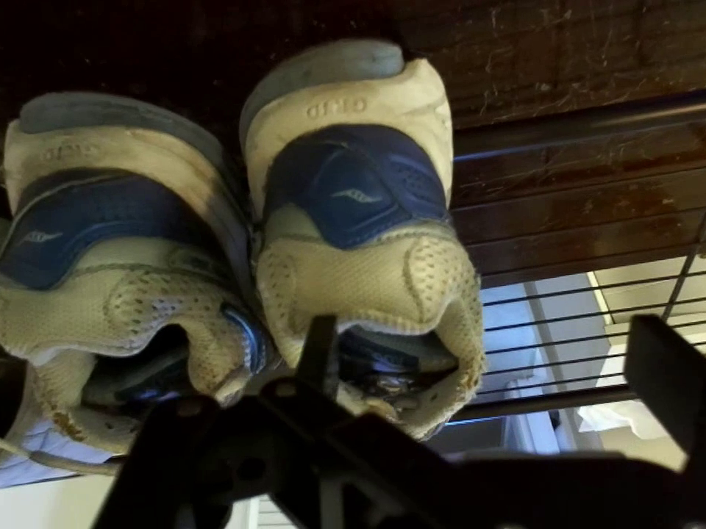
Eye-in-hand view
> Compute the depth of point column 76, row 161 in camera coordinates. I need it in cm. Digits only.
19.7
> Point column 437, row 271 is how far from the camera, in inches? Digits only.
6.6
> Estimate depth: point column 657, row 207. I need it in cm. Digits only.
49.1
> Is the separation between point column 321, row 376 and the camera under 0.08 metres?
no
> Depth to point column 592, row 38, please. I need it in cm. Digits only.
36.1
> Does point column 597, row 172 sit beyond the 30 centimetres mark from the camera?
yes
